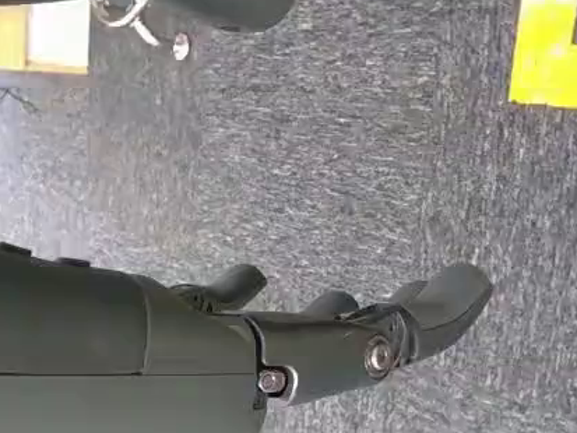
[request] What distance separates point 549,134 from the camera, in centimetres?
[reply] around 56.0cm
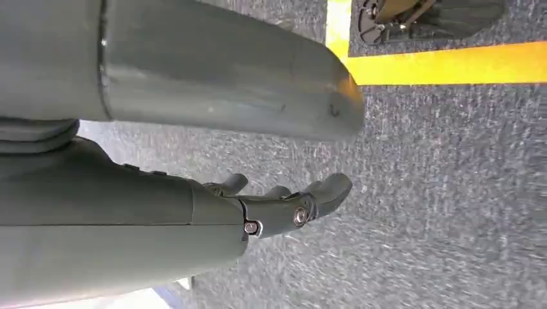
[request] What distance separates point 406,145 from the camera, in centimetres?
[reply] around 53.8cm
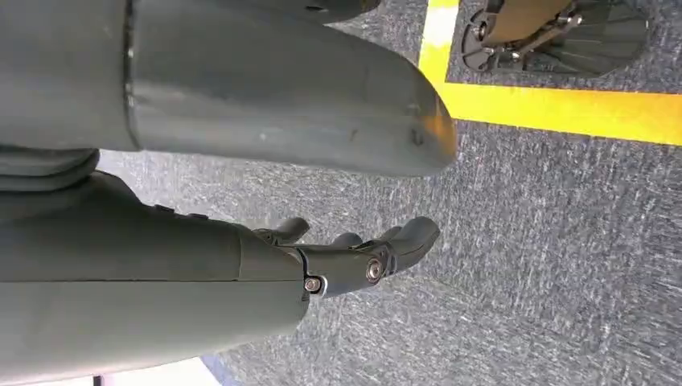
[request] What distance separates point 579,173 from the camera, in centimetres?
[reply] around 47.6cm
